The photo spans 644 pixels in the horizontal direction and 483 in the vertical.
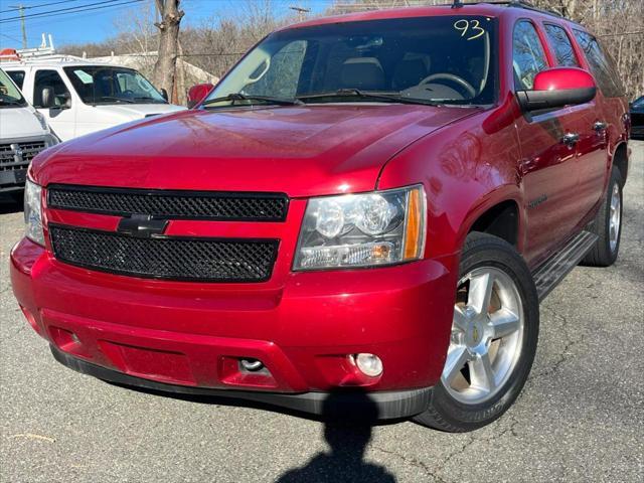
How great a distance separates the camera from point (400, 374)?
239cm

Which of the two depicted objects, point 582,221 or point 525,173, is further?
point 582,221

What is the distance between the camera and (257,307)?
2.34m

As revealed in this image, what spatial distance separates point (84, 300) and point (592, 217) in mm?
3747

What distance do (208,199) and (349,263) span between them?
57 centimetres

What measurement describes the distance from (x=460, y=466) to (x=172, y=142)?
5.81 ft

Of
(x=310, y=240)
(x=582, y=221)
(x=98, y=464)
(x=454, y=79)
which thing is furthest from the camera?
(x=582, y=221)

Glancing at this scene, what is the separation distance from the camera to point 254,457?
2.79 metres

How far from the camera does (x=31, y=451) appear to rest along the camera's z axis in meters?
2.89

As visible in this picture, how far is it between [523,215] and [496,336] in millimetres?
644

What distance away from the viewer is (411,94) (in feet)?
11.6

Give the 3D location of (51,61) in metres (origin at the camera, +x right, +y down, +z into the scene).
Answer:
(-4.47, -2.97, 11.09)

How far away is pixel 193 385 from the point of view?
8.50 ft

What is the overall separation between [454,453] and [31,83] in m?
10.1

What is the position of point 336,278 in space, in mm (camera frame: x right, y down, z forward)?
(50, 126, 2309)

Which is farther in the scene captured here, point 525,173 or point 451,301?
point 525,173

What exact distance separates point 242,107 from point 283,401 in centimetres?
188

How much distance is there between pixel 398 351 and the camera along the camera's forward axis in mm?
2334

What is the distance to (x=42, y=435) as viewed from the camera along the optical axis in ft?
9.91

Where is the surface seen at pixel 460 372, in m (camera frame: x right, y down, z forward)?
(0.63, 0.60, 3.07)

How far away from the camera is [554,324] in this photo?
4238mm

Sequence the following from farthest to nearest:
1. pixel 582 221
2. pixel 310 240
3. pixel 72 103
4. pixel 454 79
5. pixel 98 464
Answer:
pixel 72 103 > pixel 582 221 > pixel 454 79 > pixel 98 464 > pixel 310 240

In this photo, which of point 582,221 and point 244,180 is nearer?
point 244,180
